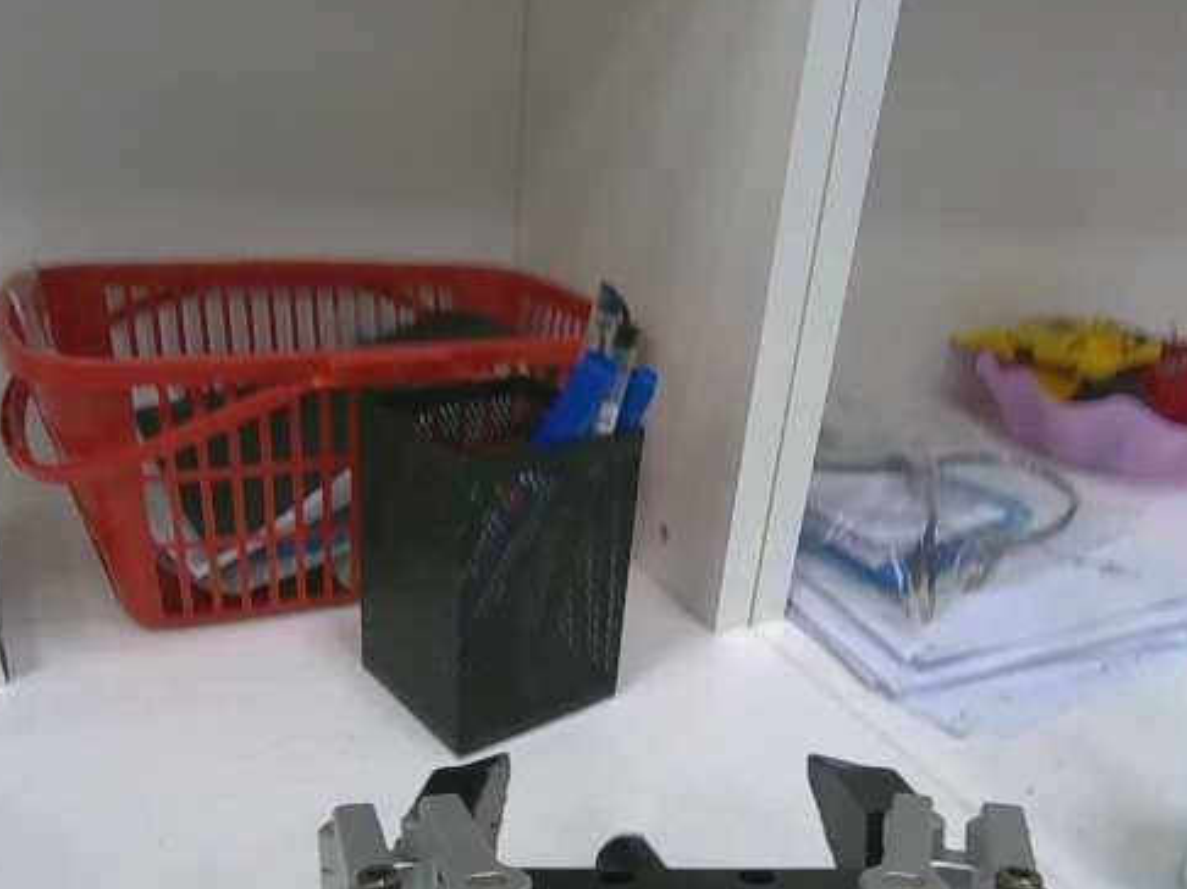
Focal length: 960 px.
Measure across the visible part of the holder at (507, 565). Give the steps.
True size ≈ 9.7 cm
Endpoints: (357, 565), (628, 565)
Size in pixels = 628 - 357 = 271 px
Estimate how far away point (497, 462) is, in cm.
28.8
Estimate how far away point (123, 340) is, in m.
0.458
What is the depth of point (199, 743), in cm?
32.2
